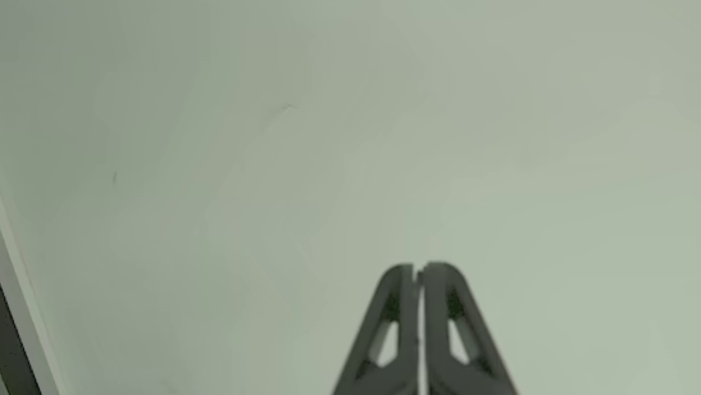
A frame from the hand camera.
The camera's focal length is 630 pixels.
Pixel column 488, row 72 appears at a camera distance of 23 inches.
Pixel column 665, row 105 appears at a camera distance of 23 inches.
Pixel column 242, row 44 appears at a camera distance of 23 inches.
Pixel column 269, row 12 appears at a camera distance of 23 inches.
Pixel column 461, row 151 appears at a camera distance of 24 inches.
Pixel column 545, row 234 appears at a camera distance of 25 inches.
